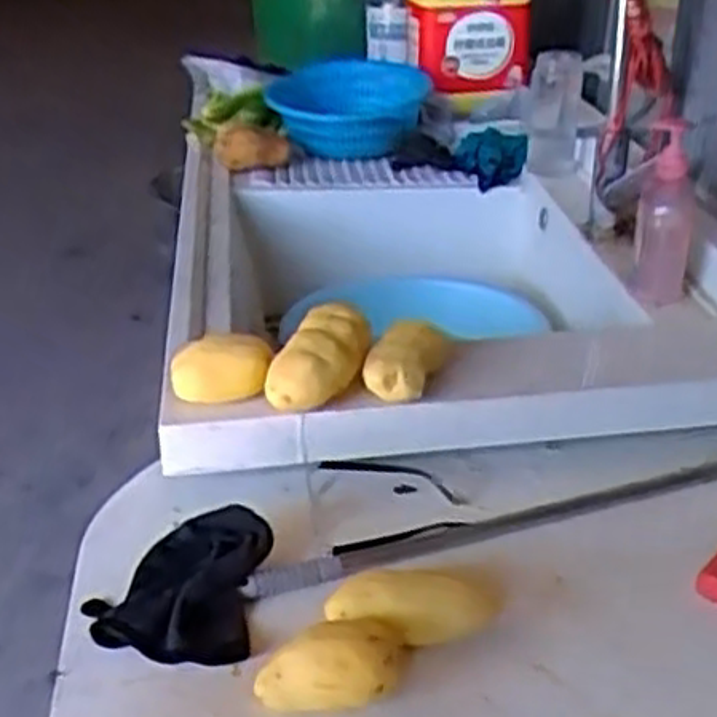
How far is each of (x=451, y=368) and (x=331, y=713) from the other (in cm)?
37.4

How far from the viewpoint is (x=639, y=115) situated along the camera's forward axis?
4.126ft

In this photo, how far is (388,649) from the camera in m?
0.672

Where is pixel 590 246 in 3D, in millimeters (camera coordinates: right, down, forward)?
(294, -140, 1304)

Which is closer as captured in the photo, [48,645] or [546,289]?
[546,289]

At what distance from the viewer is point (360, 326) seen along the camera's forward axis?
90.9cm

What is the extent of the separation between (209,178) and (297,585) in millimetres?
882

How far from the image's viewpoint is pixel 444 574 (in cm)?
73.8

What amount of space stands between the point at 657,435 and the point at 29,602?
142.3cm

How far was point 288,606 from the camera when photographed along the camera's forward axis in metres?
0.783

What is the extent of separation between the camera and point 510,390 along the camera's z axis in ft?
2.942

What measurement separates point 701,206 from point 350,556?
2.026 feet

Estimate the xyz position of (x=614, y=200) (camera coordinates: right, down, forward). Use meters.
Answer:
(0.297, -0.181, 1.199)

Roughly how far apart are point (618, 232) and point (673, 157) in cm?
19.7

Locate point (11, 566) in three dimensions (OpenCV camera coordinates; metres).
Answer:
(-0.719, 0.432, 2.096)

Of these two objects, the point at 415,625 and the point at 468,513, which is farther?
the point at 468,513

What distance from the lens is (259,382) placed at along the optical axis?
2.900 ft

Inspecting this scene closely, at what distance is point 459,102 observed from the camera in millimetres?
1683

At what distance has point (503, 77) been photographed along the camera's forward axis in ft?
5.379

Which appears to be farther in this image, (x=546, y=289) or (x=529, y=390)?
(x=546, y=289)

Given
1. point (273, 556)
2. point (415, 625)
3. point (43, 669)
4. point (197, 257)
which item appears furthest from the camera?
point (43, 669)

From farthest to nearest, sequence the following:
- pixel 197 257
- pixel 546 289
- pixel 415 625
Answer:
pixel 546 289, pixel 197 257, pixel 415 625

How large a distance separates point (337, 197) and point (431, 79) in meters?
0.261
